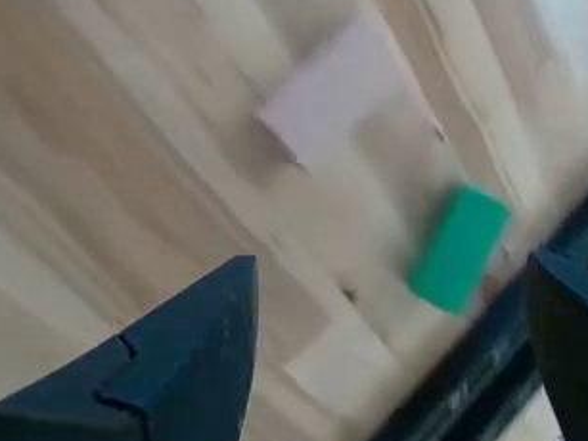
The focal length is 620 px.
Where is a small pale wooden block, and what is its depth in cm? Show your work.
Pixel: (347, 81)
Opposite edges: (280, 139), (386, 44)
Size in pixels = √((386 − 280)² + (139 − 44)²) = 142 px
Actual size ≈ 6.4 cm
Depth = focal length × actual size / size in pixels = 620 × 6.4 / 142 = 27.9 cm
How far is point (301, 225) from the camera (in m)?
0.28
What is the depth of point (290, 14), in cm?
24.8
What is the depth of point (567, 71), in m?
0.36
